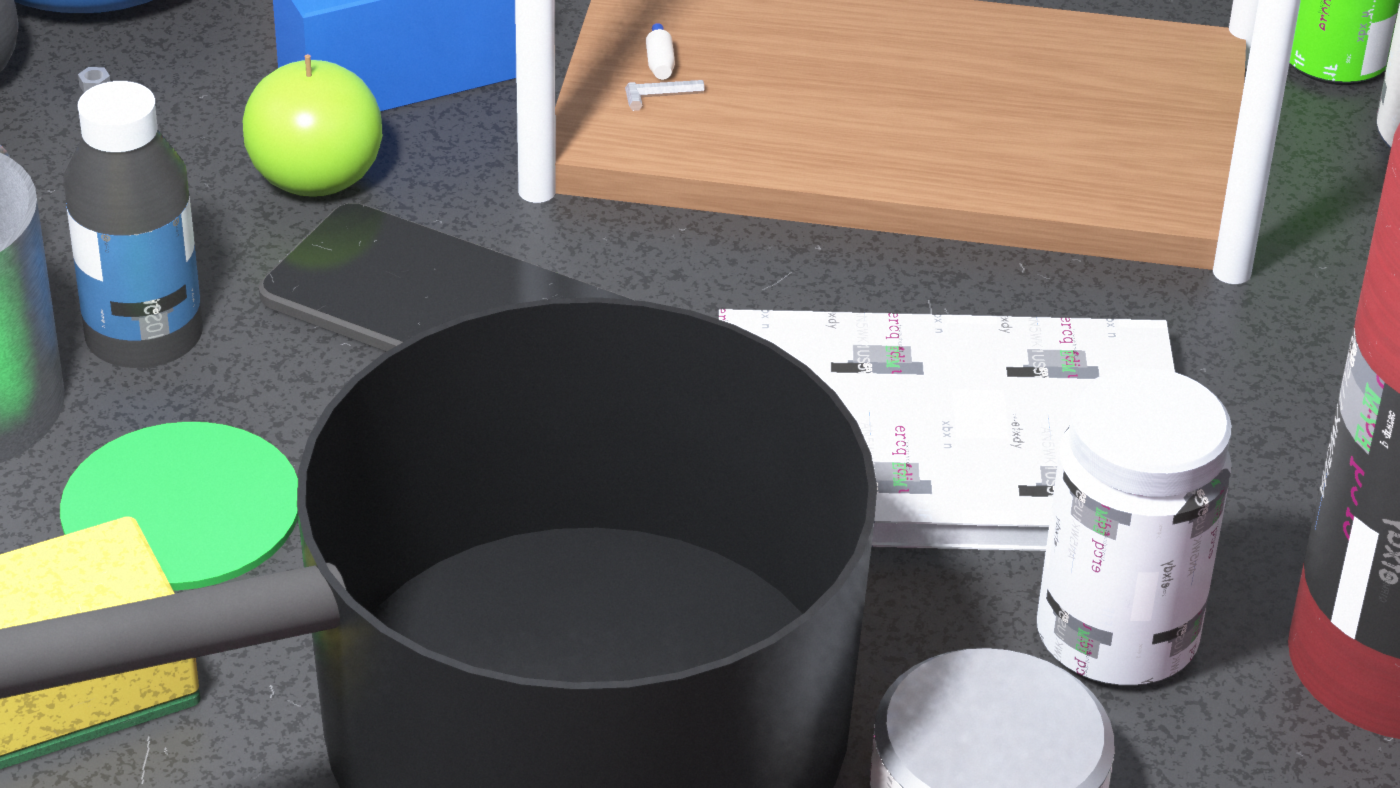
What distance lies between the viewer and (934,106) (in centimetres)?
140.9

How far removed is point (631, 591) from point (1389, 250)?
0.323 m

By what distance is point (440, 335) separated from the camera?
112.5 cm

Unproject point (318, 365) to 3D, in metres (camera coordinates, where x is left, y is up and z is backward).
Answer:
(0.159, 0.012, -1.285)

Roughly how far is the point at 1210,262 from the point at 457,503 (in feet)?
1.215

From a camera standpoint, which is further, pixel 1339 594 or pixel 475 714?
pixel 1339 594

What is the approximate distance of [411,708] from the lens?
102.2 centimetres

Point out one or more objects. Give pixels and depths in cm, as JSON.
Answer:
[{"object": "hex key", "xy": [660, 90], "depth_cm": 140.6}, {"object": "jar", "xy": [1134, 526], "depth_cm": 109.7}]

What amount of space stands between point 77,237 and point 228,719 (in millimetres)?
230

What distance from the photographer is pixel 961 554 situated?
1208 mm

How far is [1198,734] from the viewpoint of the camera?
44.81 inches

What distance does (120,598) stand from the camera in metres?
1.122

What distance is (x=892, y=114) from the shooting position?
1.403m

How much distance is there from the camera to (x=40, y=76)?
56.60 inches

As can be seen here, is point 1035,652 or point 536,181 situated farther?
point 536,181

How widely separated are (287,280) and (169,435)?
0.339ft

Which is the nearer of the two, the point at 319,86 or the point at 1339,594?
the point at 1339,594

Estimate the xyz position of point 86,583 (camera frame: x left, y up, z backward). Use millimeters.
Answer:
(224, -69, -1127)
